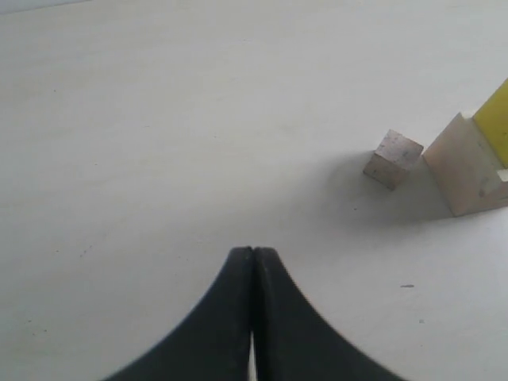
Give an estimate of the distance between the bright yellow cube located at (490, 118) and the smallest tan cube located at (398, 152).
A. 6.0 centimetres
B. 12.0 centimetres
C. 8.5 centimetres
C. 8.5 centimetres

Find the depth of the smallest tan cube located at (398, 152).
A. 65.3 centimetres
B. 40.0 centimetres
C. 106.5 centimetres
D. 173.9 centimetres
B. 40.0 centimetres

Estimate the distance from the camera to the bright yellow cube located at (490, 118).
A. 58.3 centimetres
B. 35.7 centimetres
B. 35.7 centimetres

